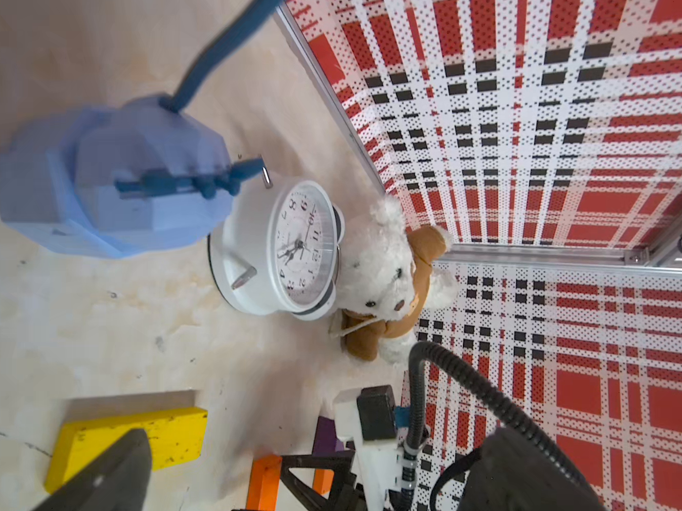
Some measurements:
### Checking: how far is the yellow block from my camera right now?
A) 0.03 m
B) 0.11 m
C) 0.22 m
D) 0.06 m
C)

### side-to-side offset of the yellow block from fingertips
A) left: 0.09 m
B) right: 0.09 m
A)

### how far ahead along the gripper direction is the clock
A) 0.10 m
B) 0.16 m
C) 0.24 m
B)

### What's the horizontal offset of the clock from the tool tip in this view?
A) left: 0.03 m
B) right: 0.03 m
A)

